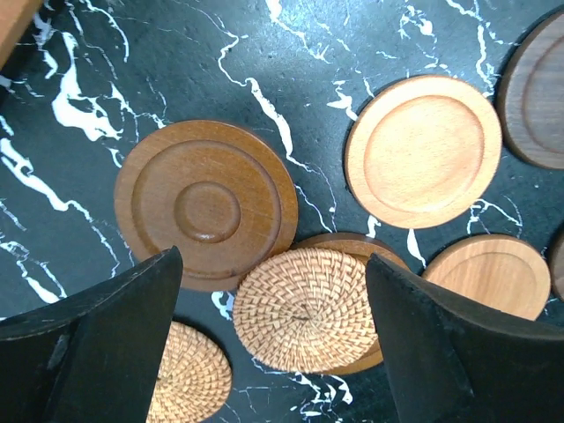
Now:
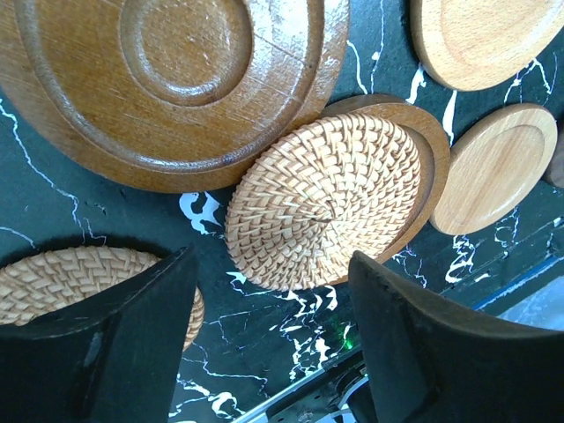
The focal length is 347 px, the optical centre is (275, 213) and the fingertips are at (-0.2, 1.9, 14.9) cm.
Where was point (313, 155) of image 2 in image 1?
[283, 273]
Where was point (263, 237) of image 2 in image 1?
[258, 325]
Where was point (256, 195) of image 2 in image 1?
[249, 296]
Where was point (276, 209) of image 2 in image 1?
[264, 307]
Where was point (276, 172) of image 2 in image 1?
[259, 283]
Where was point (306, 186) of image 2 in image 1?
[282, 293]
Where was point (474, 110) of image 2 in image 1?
[438, 240]
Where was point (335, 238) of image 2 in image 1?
[316, 333]
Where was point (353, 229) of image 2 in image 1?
[331, 328]
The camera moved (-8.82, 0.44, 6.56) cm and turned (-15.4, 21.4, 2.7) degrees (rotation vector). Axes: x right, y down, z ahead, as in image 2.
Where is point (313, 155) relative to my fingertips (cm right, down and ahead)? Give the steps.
In image 1: (283, 273)
Lens distortion: small
Without the rotation = (283, 273) rotated by (15.4, -21.4, -2.7) degrees = (149, 182)
Disparity in x = 149 - 313 = -164 px
Pixels from centre = 149 - 275 = -126 px
Depth = (focal length * move right - pixels from centre * move ahead) / disparity = (347 * (-8.82) - (-126) * 6.56) / (-164) = (-3060.54 - (-826.56)) / (-164) = -2233.98 / (-164) = 13.6 cm
Right of the camera = (x - centre x) * depth / focal length = (313 - 275) * 13.6 / 347 = 1.5 cm
Down from the camera = (y - centre y) * depth / focal length = (155 - 213) * 13.6 / 347 = -2.3 cm
From the fingertips = (right, down, depth) - fingertips = (1.5, -2.3, 13.6) - (-0.2, 1.9, 14.9) = (1.7, -4.2, -1.3) cm
Between the fingers? no
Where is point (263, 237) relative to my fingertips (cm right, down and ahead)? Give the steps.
In image 1: (258, 325)
Lens distortion: small
Without the rotation = (258, 325) rotated by (15.4, -21.4, -2.7) degrees = (126, 236)
Disparity in x = 126 - 263 = -137 px
Pixels from centre = 126 - 275 = -149 px
Depth = (focal length * move right - pixels from centre * move ahead) / disparity = (347 * (-8.82) - (-149) * 6.56) / (-137) = (-3060.54 - (-977.44)) / (-137) = -2083.1 / (-137) = 15.2 cm
Right of the camera = (x - centre x) * depth / focal length = (263 - 275) * 15.2 / 347 = -0.5 cm
Down from the camera = (y - centre y) * depth / focal length = (237 - 213) * 15.2 / 347 = 1.1 cm
From the fingertips = (right, down, depth) - fingertips = (-0.5, 1.1, 15.2) - (-0.2, 1.9, 14.9) = (-0.3, -0.8, 0.3) cm
Between the fingers? maybe
